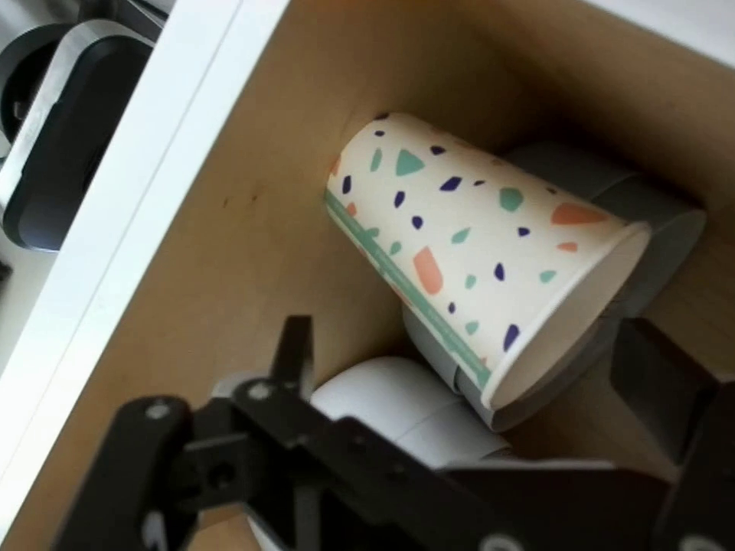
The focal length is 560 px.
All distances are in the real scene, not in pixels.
Between the point at (579, 275) and the point at (668, 341), what's the distance?
~4.0 cm
Locate a grey vessel and estimate the distance from the camera (centimeters).
(629, 200), 28.9 cm
Give me the range from the camera to the patterned cup at (445, 230).
~20.4 cm
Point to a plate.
plate not found
